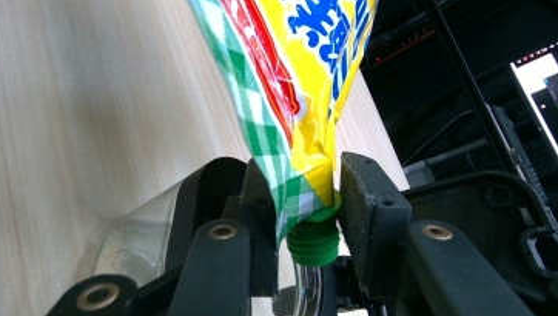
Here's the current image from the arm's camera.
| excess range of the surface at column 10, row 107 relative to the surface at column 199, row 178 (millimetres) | 57 |
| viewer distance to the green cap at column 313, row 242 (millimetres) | 96 |
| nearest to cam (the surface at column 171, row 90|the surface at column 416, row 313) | surface at column 416, row 313 |
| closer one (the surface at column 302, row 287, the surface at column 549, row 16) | surface at column 302, row 287 |
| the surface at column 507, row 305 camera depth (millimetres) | 51 |
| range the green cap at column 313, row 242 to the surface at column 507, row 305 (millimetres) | 52 |
